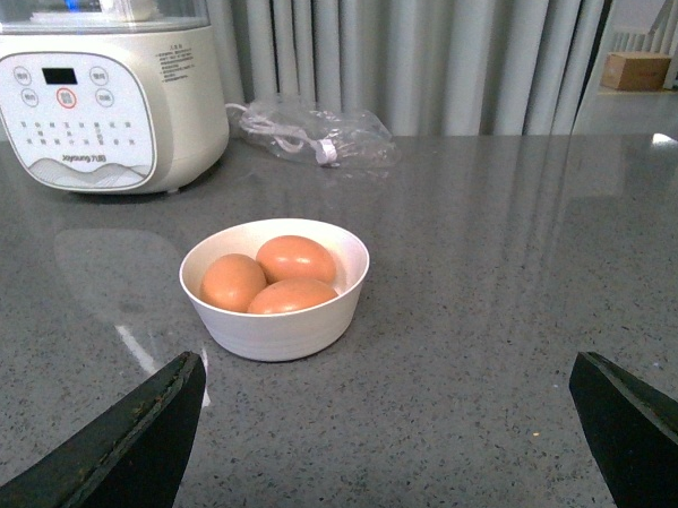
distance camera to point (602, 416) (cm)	8.8
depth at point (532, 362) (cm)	26.4
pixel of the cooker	(105, 100)
